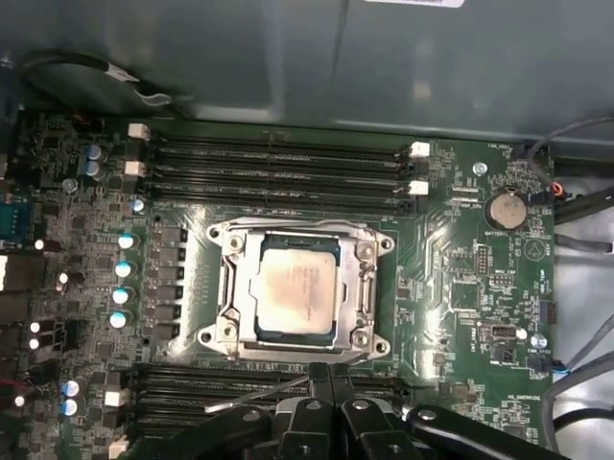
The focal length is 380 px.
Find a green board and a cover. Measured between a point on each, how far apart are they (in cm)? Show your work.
Green board: at (460, 288), depth: about 20.9 cm
Cover: at (298, 233), depth: about 20.5 cm
Difference in the image plane: about 9.4 cm
Depth difference = 20.9 - 20.5 = 0.4 cm
Distance = sqrt(difference in the image plane^2 + depth difference^2) = sqrt(9.4^2 + 0.4^2) = 9.4 cm
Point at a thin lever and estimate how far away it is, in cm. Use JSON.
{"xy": [254, 395], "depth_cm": 19.3}
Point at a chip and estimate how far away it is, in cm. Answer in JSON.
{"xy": [293, 292], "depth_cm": 19.8}
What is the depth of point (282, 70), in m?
0.16
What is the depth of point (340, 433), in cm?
11.3
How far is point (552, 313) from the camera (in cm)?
20.5
